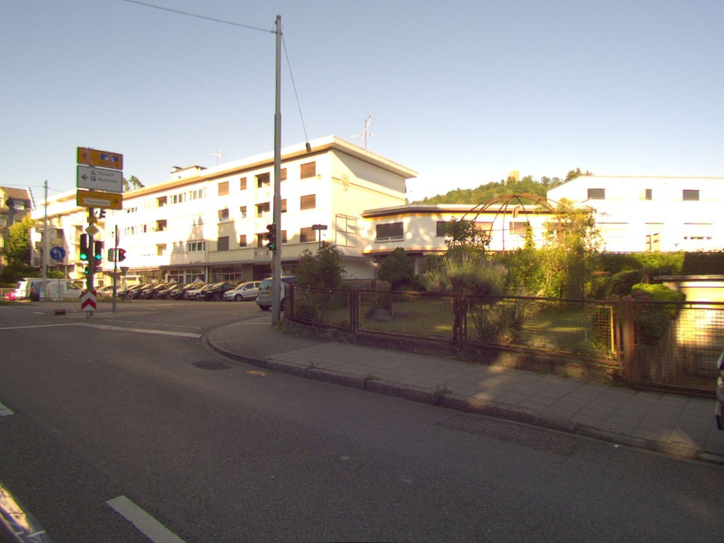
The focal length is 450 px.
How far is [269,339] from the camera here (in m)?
11.1

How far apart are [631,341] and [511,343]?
2.02 meters

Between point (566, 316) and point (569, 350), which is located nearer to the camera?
point (569, 350)

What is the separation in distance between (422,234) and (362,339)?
29095 mm

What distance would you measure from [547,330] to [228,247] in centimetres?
3979

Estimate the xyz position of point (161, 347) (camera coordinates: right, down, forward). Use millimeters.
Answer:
(-4722, 1748, 10589)

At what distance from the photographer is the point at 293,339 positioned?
35.7 feet

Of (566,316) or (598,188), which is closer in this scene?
(566,316)

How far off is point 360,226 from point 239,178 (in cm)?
1353

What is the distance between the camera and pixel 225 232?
4547cm

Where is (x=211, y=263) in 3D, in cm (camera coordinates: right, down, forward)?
(-1566, -84, 4674)

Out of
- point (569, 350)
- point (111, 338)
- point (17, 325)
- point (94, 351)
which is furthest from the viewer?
point (17, 325)

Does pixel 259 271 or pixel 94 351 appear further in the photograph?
pixel 259 271

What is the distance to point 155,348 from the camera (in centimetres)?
1054

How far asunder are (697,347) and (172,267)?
157ft

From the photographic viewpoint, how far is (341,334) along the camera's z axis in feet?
33.3

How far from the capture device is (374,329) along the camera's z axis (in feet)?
36.9

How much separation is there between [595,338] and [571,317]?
419cm

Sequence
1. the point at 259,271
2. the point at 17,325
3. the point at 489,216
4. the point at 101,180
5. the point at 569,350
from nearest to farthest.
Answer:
the point at 569,350 → the point at 17,325 → the point at 101,180 → the point at 489,216 → the point at 259,271

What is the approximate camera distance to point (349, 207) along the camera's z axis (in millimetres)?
39357

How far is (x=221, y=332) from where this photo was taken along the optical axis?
13356 mm

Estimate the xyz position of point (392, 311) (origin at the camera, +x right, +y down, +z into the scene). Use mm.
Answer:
(906, 1147, 13326)

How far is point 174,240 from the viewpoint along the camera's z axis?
50932 mm
